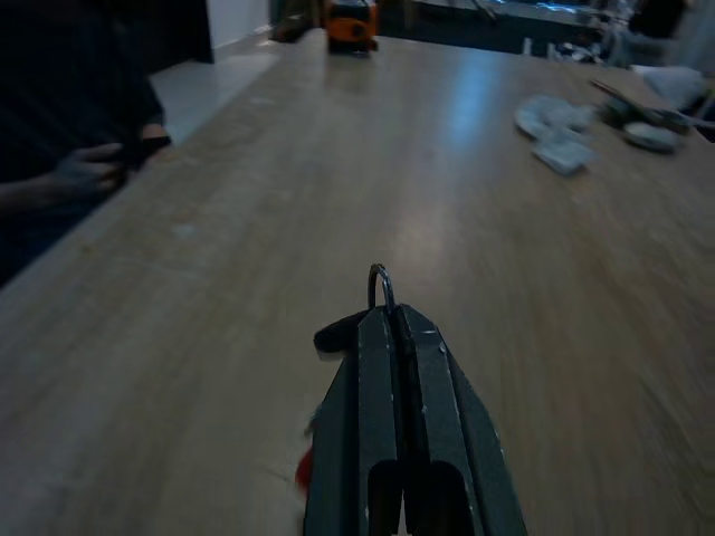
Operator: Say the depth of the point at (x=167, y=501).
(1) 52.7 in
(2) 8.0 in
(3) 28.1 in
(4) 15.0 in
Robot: 2
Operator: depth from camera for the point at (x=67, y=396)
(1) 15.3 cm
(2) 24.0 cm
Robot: 2
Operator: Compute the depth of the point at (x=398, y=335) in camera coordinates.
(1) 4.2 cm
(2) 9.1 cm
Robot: 2
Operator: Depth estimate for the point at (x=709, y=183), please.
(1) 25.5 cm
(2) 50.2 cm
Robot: 2
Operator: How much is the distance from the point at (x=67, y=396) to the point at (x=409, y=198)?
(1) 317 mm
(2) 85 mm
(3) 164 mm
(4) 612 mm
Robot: 1
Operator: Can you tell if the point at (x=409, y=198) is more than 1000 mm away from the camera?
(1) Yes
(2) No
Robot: 2
